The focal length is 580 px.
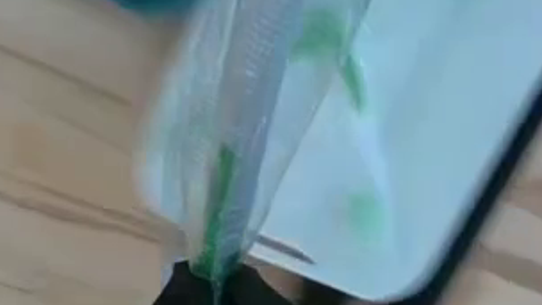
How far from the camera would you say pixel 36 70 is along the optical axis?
272 millimetres

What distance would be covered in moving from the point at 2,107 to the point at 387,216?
19.1 cm

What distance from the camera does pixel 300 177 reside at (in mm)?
269

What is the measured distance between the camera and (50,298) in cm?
29.8

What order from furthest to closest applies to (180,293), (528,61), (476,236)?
(476,236) > (528,61) > (180,293)

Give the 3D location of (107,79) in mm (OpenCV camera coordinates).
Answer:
(-82, -37, 285)

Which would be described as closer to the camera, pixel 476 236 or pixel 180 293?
pixel 180 293

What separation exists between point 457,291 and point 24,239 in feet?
0.857

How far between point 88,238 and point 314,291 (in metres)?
0.135

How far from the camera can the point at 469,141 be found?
27.3 centimetres

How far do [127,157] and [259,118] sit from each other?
0.632 ft

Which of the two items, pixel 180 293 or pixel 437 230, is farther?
pixel 437 230

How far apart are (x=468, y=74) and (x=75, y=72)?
0.595ft

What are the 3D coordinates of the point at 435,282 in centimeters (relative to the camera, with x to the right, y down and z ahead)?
(9.5, 7.7, 35.9)

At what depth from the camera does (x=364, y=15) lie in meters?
0.289

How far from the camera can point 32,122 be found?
0.908 feet

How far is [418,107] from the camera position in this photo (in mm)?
280

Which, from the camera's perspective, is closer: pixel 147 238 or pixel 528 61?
pixel 528 61

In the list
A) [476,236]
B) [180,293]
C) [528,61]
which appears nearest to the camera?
[180,293]

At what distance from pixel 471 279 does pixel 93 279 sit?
0.232 m

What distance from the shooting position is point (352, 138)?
0.277m

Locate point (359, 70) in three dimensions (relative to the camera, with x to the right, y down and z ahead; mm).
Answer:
(39, -38, 284)

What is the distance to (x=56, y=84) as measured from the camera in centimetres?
27.7
